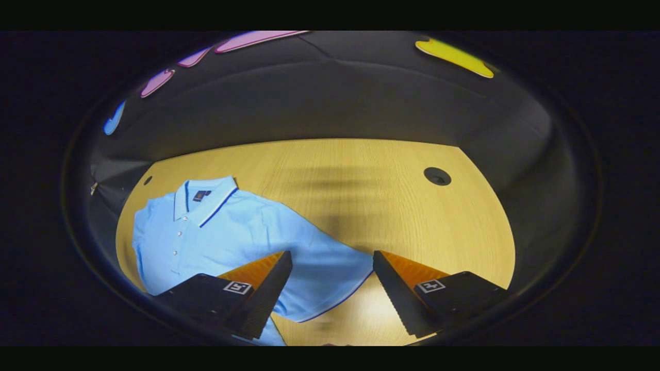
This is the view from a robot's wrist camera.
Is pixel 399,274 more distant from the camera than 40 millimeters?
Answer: yes
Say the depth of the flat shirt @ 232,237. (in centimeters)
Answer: 21.2 centimeters, roughly.
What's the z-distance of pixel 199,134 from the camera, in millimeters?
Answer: 321 millimeters, roughly.
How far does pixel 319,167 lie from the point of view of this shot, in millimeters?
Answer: 316 millimeters or so.
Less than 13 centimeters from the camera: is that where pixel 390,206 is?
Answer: no
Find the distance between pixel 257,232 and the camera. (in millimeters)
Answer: Its depth is about 221 millimeters.
